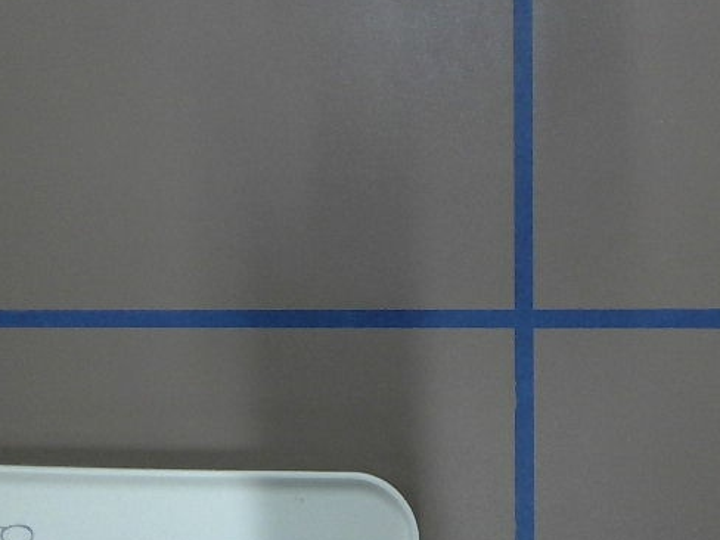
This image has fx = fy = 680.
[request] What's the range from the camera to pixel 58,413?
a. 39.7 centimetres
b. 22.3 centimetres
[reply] a
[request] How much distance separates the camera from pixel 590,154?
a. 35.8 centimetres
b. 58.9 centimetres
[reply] a
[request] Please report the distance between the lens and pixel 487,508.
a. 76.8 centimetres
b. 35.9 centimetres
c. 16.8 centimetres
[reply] b
